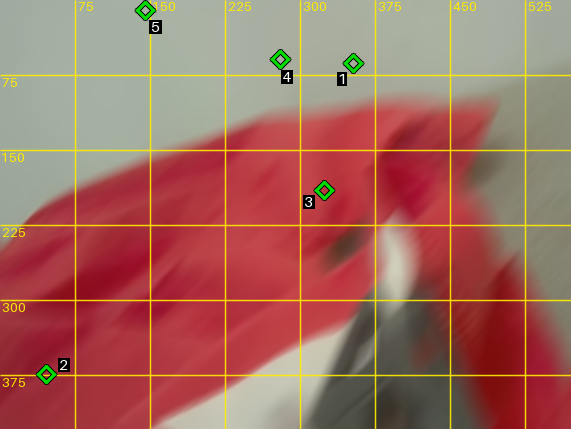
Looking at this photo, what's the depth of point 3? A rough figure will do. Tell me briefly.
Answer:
Approximately 238 millimetres.
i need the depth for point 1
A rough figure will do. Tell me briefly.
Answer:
522 millimetres from the camera.
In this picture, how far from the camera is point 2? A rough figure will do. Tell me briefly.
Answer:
The camera is 218 millimetres from point 2.
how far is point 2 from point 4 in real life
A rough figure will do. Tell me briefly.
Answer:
Approximately 405 millimetres.
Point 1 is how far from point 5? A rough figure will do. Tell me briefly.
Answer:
It's about 211 millimetres.
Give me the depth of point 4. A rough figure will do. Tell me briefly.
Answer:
The camera is 549 millimetres from point 4.
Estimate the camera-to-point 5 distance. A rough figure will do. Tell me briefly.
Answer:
I'd estimate 575 millimetres.
